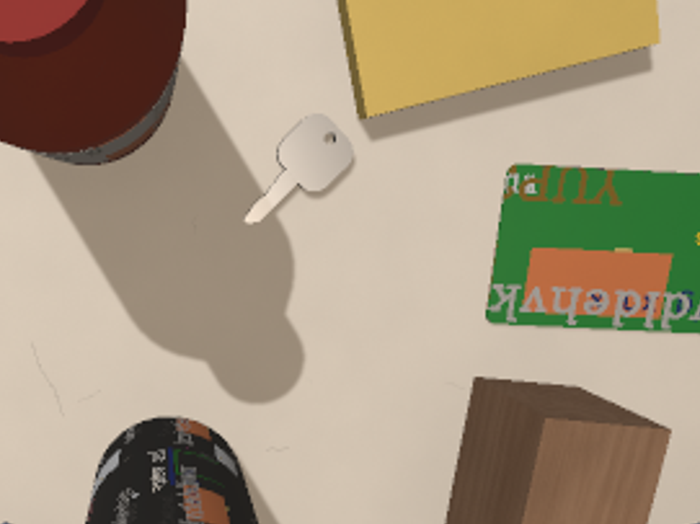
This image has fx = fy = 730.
Looking at this photo, what's the depth of the key at 306,161? Round it.
=> Approximately 25 centimetres
distance from the block at 554,496 to the key at 306,161? Round it.
=> Approximately 13 centimetres
The card at 621,249 is how far from the spot at pixel 192,11? Round it.
=> Approximately 16 centimetres
